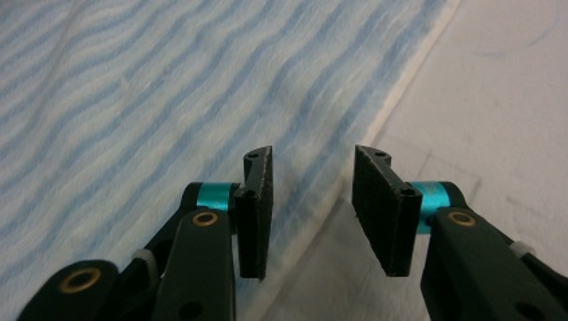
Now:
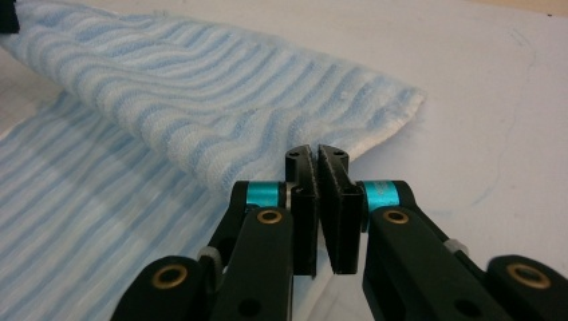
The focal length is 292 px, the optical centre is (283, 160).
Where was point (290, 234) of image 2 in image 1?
on the gripper
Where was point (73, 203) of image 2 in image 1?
[80, 64]
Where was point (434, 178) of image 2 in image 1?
[485, 24]
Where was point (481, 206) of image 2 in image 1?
[538, 46]
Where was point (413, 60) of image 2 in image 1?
out of view
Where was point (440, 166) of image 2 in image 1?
[490, 13]
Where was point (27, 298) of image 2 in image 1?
[44, 147]
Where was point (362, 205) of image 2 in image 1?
on the gripper
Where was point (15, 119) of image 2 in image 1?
out of view
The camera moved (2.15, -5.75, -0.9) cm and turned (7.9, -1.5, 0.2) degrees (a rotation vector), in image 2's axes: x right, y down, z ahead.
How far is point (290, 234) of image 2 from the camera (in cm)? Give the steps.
Match in image 1: it moves with the camera, so can't triangulate
Depth ≈ 6.1 cm
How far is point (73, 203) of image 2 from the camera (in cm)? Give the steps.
Match in image 1: (80, 64)
Lens distortion: small
Without the rotation = (80, 64) rotated by (-7.9, 1.5, -0.2) degrees = (97, 109)
Disparity in y = 109 - 203 = -94 px
Pixels from centre = 109 - 160 = -51 px
Depth = (focal length × move down - pixels from centre × move ahead) / disparity = (292 × (-5.75) - (-51) × (-0.9)) / (-94) = (-1679 - 45.9) / (-94) = -1724.9 / (-94) = 18.4 cm
